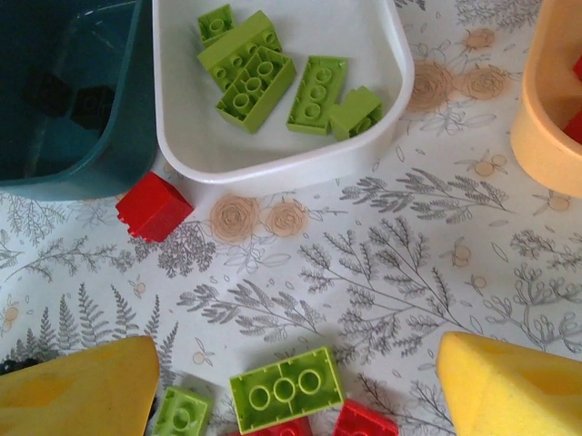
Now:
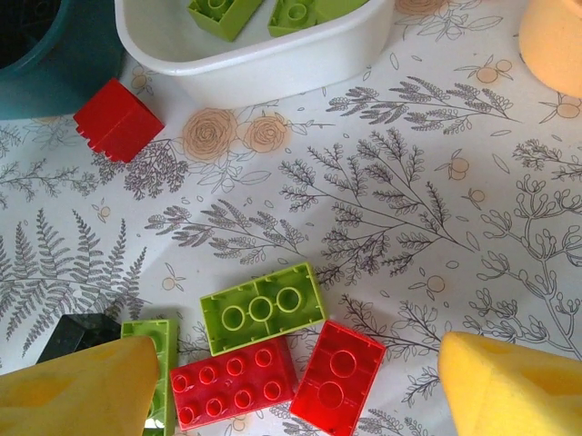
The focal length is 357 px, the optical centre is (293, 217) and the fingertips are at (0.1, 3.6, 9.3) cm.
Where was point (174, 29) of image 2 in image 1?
[202, 124]
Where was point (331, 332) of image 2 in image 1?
[349, 415]
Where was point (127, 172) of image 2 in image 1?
[161, 251]
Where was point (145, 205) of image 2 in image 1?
[176, 283]
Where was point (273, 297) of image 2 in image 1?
[295, 379]
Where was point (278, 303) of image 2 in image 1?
[300, 385]
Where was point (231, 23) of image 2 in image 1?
[254, 120]
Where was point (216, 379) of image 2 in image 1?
out of view
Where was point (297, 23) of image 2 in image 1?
[313, 120]
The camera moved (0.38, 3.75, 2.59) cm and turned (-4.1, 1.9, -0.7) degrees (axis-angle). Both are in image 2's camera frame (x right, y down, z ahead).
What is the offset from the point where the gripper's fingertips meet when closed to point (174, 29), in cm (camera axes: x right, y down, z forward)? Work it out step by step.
Match in image 1: (202, 124)
Lens distortion: small
Without the rotation = (202, 124) rotated by (4.1, -1.9, 0.7) degrees = (188, 94)
Shift in y = 94 − 29 = 65 px
Pixels from centre = 94 − 217 = -123 px
Depth = (focal length × move down − pixels from centre × move ahead) ÷ shift = (357 × 3.75 − (-123) × 2.59) ÷ 65 = (1338.75 − (-318.57)) ÷ 65 = 1657.32 ÷ 65 = 25.5 cm
Right of the camera ≈ -8.7 cm
Down from the camera ≈ -13.7 cm
Offset = (right, down, depth) − fingertips = (-8.7, -13.7, 25.5) − (0.1, 3.6, 9.3) = (-8.8, -17.3, 16.2) cm
If I closed now, would that point be between the fingertips? no
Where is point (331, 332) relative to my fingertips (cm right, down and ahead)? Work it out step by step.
Match in image 1: (349, 415)
Lens distortion: small
Without the rotation = (349, 415) rotated by (4.1, -1.9, 0.7) degrees = (333, 383)
Shift in y = 383 − 332 = 51 px
Pixels from centre = 383 − 217 = 166 px
Depth = (focal length × move down − pixels from centre × move ahead) ÷ shift = (357 × 3.75 − 166 × 2.59) ÷ 51 = (1338.75 − 429.94) ÷ 51 = 908.81 ÷ 51 = 17.8 cm
Right of the camera = (x − centre x) × depth ÷ focal length = (331 − 293) × 17.8 ÷ 357 = 1.9 cm
Down from the camera = (y − centre y) × depth ÷ focal length = (332 − 217) × 17.8 ÷ 357 = 5.7 cm
Offset = (right, down, depth) − fingertips = (1.9, 5.7, 17.8) − (0.1, 3.6, 9.3) = (1.8, 2.1, 8.5) cm
If I closed now, would that point be between the fingertips? no
